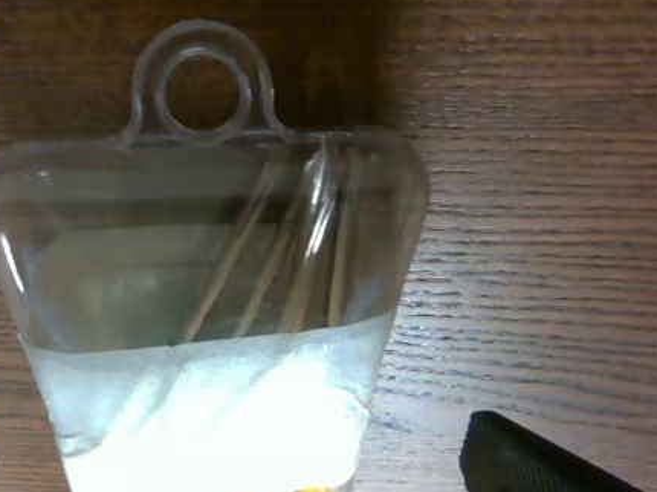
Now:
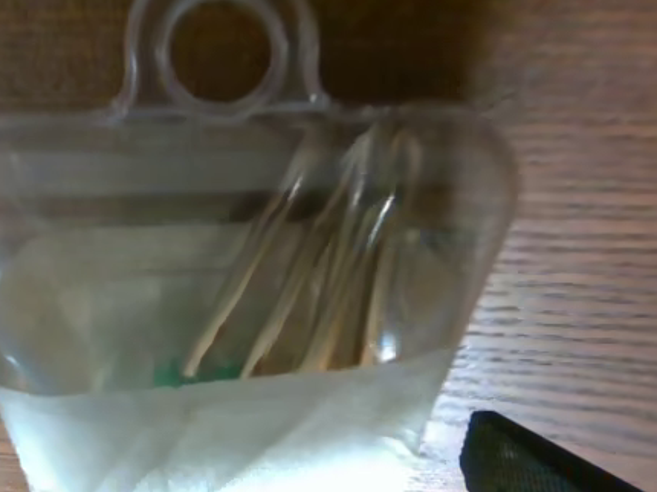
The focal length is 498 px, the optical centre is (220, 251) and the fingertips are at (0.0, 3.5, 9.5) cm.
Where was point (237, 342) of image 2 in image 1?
[222, 319]
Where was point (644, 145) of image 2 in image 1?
[549, 157]
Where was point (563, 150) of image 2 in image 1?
[484, 161]
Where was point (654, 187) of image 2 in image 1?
[562, 190]
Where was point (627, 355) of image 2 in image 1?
[555, 333]
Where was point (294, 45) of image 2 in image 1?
[256, 89]
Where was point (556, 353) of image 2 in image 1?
[496, 332]
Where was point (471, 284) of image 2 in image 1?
[400, 268]
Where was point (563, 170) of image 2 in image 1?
[486, 177]
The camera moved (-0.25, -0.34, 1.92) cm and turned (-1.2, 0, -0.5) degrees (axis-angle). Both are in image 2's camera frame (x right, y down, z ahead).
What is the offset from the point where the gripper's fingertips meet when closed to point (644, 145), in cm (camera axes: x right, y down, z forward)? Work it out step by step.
In image 1: (549, 157)
Lens distortion: small
With the camera's turn undone = (549, 157) rotated by (1.2, 0, 0.5) degrees = (551, 149)
Disparity in x = 551 − 644 = -93 px
Pixels from centre = 551 − 220 = 331 px
Depth = (focal length × move right − pixels from centre × move ahead) / disparity = (498 × (-0.25) − 331 × 1.92) / (-93) = (-124.5 − 635.52) / (-93) = -760.02 / (-93) = 8.2 cm
Right of the camera ≈ 7.1 cm
Down from the camera ≈ -1.8 cm
From the fingertips = (right, down, depth) − fingertips = (7.1, -1.8, 8.2) − (0.0, 3.5, 9.5) = (7.1, -5.3, -1.3) cm
Between the fingers? no
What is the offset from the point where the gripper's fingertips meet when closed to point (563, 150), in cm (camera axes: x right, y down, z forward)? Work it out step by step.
In image 1: (484, 161)
Lens distortion: small
With the camera's turn undone = (484, 161) rotated by (1.2, 0, 0.5) degrees = (486, 153)
Disparity in x = 486 − 563 = -77 px
Pixels from centre = 486 − 220 = 266 px
Depth = (focal length × move right − pixels from centre × move ahead) / disparity = (498 × (-0.25) − 266 × 1.92) / (-77) = (-124.5 − 510.72) / (-77) = -635.22 / (-77) = 8.2 cm
Right of the camera = (x − centre x) × depth / focal length = (563 − 220) × 8.2 / 498 = 5.6 cm
Down from the camera = (y − centre y) × depth / focal length = (150 − 251) × 8.2 / 498 = -1.7 cm
From the fingertips = (right, down, depth) − fingertips = (5.6, -1.7, 8.2) − (0.0, 3.5, 9.5) = (5.6, -5.2, -1.3) cm
Between the fingers? no
